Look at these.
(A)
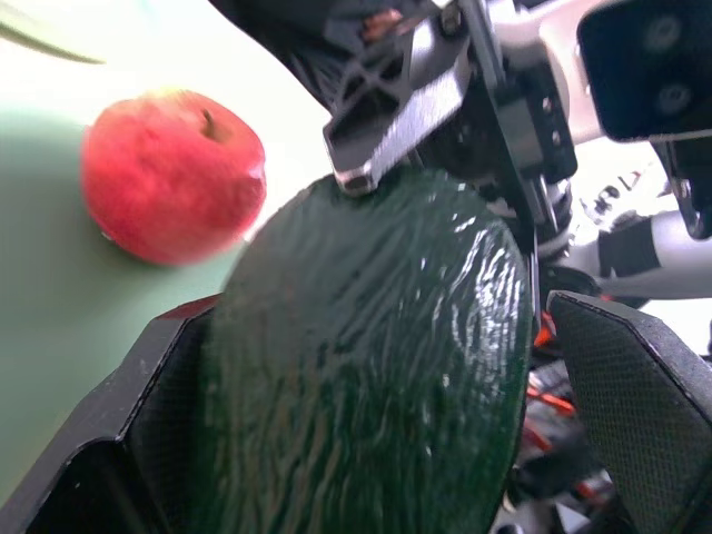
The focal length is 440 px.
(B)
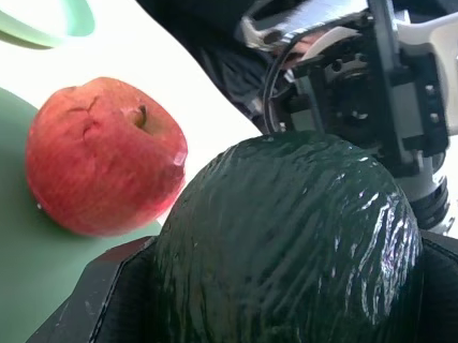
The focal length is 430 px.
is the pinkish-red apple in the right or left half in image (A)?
Left
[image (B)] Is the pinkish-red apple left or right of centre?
Left
